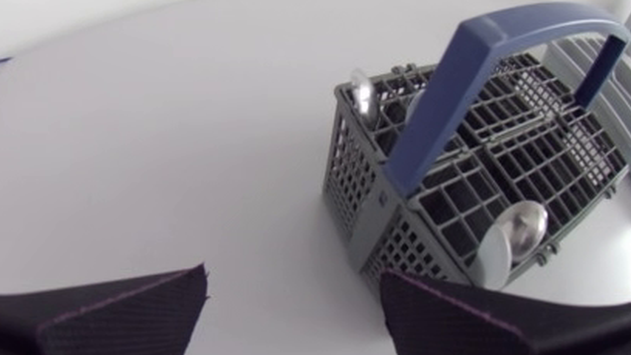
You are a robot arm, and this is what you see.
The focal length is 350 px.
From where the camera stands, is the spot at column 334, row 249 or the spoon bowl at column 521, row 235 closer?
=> the spoon bowl at column 521, row 235
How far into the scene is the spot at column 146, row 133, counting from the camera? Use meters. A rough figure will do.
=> 0.33 meters
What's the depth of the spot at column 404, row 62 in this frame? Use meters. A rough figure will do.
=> 0.43 meters
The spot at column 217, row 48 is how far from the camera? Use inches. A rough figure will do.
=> 16 inches
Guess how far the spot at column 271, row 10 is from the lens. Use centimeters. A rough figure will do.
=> 48 centimeters
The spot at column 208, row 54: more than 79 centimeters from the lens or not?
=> no
